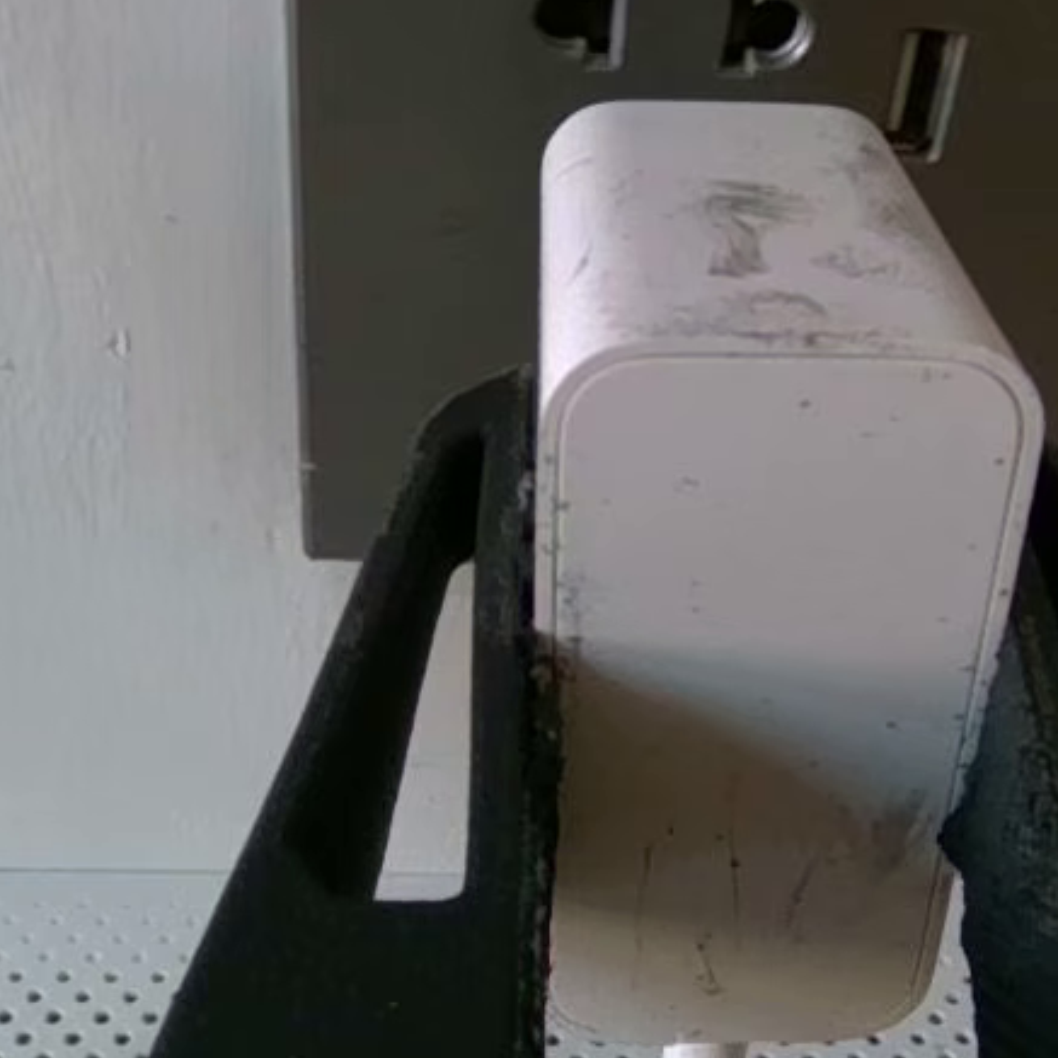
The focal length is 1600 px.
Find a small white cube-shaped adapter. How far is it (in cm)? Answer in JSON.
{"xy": [795, 427], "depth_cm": 8.7}
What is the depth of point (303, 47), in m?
0.15
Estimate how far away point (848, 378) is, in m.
0.09
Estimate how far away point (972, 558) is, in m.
0.09
